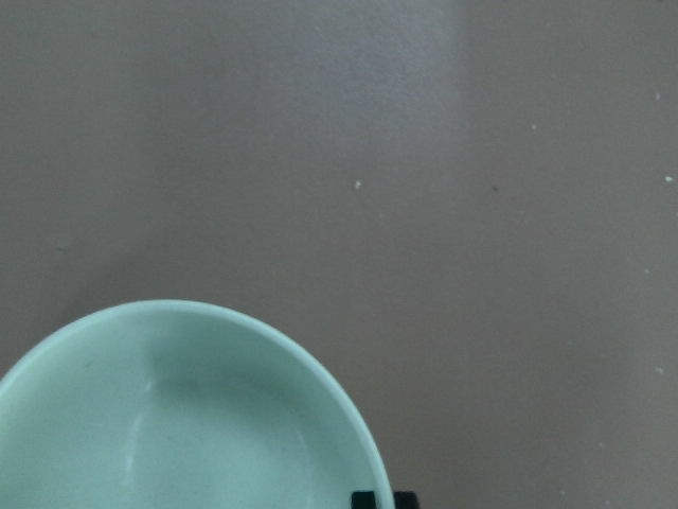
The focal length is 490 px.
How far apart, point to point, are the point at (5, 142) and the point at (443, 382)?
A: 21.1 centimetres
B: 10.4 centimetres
A
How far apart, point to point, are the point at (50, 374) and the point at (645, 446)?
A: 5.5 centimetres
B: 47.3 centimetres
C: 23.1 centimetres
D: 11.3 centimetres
C
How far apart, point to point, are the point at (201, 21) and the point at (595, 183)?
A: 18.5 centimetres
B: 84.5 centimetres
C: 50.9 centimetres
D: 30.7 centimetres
A
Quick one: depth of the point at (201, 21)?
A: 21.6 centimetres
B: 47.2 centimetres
A
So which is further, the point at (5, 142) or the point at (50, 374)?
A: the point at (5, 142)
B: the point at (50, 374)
A
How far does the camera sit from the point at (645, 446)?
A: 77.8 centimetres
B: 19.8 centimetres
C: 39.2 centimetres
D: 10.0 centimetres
B
